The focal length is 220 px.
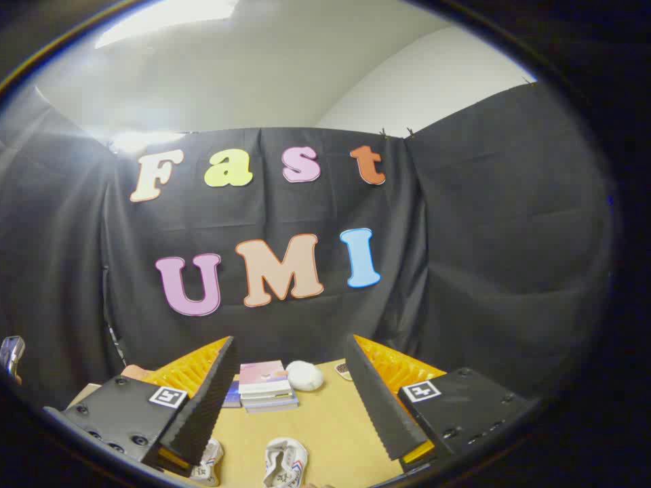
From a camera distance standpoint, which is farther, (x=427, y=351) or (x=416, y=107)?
(x=416, y=107)

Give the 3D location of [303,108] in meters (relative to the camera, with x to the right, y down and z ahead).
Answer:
(-0.192, -1.875, 2.210)

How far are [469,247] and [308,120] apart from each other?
2557 millimetres

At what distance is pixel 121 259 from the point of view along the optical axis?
71.9cm

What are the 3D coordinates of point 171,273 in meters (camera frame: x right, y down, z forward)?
(-0.678, 0.147, 0.812)

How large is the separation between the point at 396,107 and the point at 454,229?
117.2 cm

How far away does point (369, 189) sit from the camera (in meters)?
1.136

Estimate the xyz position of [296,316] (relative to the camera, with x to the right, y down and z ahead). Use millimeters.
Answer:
(-119, 362, 920)

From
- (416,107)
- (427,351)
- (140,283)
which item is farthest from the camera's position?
(416,107)

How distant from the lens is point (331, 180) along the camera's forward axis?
1.083 meters

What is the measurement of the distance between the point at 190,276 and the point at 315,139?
1.041 m

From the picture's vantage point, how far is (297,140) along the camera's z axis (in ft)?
3.559

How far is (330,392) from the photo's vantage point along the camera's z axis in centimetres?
58.5

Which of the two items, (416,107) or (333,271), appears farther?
(416,107)

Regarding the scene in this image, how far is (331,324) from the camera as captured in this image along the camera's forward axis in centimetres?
94.4

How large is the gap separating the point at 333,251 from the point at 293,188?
0.390 metres

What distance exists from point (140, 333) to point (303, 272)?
86.1 centimetres

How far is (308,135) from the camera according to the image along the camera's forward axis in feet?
3.662

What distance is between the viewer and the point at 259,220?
95.1 cm

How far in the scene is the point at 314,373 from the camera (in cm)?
59.8

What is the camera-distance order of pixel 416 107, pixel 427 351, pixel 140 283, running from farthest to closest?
pixel 416 107 > pixel 427 351 > pixel 140 283

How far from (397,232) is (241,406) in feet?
3.487

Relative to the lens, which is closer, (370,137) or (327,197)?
(327,197)
